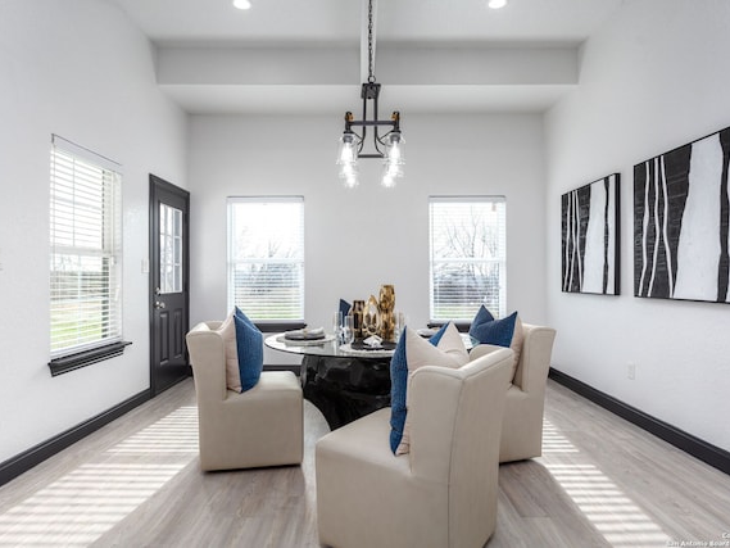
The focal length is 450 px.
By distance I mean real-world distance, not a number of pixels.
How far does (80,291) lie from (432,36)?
3.63m

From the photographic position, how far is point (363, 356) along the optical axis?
2.28 m

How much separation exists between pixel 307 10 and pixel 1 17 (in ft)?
6.83

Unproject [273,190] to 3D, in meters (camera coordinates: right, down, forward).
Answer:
(-1.03, -0.94, 5.02)

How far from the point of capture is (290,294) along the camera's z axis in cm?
508

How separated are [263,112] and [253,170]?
2.10 feet

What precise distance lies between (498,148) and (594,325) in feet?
7.31

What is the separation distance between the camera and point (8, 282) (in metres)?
2.51

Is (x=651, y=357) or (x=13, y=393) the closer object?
(x=13, y=393)

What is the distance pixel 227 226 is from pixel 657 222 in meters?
4.08

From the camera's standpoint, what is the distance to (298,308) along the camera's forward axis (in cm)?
508

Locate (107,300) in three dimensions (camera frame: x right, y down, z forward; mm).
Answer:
(-2041, 213, 3527)

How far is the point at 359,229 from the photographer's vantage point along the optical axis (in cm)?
502

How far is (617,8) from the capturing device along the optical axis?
3618mm

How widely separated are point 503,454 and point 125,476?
7.10 feet

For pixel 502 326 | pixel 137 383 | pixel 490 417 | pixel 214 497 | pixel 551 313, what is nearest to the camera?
pixel 490 417

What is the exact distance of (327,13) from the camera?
3.69m

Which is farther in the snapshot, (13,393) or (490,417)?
(13,393)

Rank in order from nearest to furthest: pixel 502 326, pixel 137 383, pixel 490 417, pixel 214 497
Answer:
pixel 490 417
pixel 214 497
pixel 502 326
pixel 137 383

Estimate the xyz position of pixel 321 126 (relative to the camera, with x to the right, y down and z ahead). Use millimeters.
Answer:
(-492, -1666, 5028)

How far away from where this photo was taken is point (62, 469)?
2.61m

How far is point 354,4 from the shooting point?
355 cm

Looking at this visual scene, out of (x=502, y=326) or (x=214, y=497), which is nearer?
(x=214, y=497)
